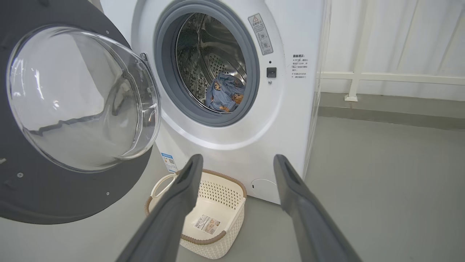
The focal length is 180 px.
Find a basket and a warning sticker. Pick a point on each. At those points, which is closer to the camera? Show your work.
Basket: pixel (213, 220), depth ≈ 58.1 cm
Warning sticker: pixel (255, 20), depth ≈ 34.5 cm
Depths: 34.5 < 58.1
Closer to the camera: warning sticker
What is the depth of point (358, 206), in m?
0.55
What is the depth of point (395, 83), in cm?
97.3
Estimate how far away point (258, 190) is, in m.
0.58
